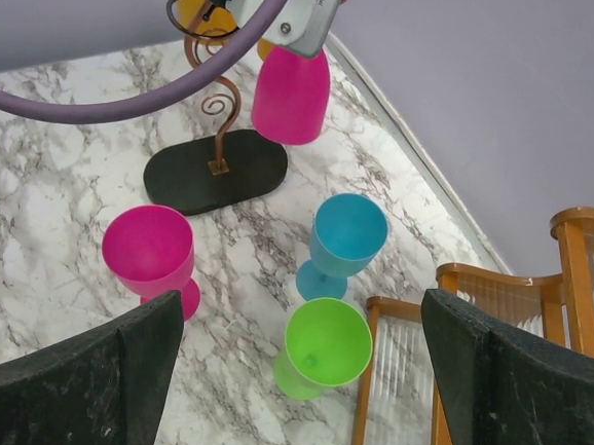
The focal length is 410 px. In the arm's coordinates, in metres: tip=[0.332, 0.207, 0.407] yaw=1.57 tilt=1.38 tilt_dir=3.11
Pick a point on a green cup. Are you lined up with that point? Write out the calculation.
Green cup: at (325, 353)
Where the gripper would land, going straight down: (250, 413)
Error right in the image: about 0.077 m
Error up in the image: about 0.058 m
Image right, in the arm's axes = (cos(yaw), sin(yaw)) = (cos(1.57), sin(1.57)) = (0.001, 1.000)
Image up, in the arm's axes = (-sin(yaw), cos(yaw)) = (-1.000, 0.001)
Move = error right * image right + error up * image up = 0.077 * (0.001, 1.000) + 0.058 * (-1.000, 0.001) = (-0.058, 0.077) m
Goal = tip + move = (0.332, 0.207) + (-0.058, 0.077) = (0.274, 0.284) m
Distance to move = sqrt((-0.058)^2 + 0.077^2) = 0.096 m
Lined up (within 0.02 m)? 0.096 >= 0.02, so no
